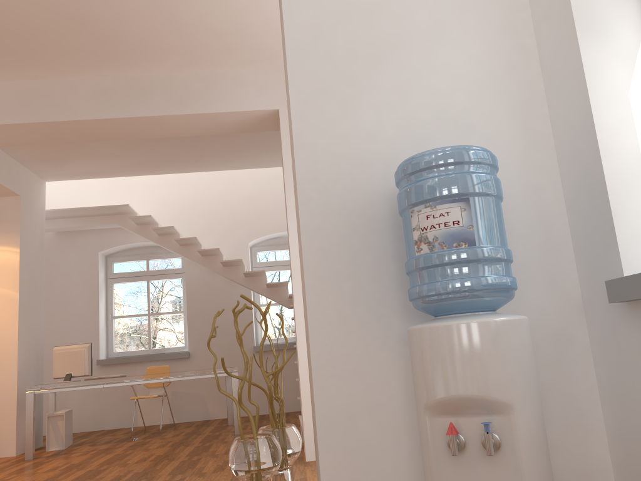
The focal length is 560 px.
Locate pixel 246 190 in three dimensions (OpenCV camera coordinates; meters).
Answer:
(-1.19, -0.81, 8.88)

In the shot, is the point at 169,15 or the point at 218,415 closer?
the point at 169,15

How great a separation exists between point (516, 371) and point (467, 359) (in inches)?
6.3

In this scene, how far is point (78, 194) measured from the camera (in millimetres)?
8705

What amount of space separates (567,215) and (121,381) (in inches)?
207

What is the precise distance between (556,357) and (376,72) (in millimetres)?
1394

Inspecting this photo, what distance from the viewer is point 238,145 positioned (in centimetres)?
681

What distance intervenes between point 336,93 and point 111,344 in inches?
291

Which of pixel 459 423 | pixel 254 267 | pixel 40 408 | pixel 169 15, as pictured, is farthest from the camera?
pixel 254 267

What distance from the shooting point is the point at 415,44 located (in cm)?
245

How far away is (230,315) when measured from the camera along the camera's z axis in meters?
8.47

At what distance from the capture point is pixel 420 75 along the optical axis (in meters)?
2.42

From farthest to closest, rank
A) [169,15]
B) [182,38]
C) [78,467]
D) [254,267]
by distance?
[254,267], [78,467], [182,38], [169,15]

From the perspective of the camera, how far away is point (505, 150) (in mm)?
2370

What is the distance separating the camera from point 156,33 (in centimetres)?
436

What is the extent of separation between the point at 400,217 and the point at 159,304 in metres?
8.98

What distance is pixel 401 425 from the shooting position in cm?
212

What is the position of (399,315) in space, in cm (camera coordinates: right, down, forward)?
(31, 30, 220)

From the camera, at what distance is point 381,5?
8.12 feet

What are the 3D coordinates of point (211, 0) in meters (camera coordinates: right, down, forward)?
(-0.79, -1.74, 4.03)

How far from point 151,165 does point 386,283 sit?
5691 millimetres

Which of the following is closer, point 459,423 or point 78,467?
point 459,423

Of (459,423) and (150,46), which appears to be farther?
(150,46)
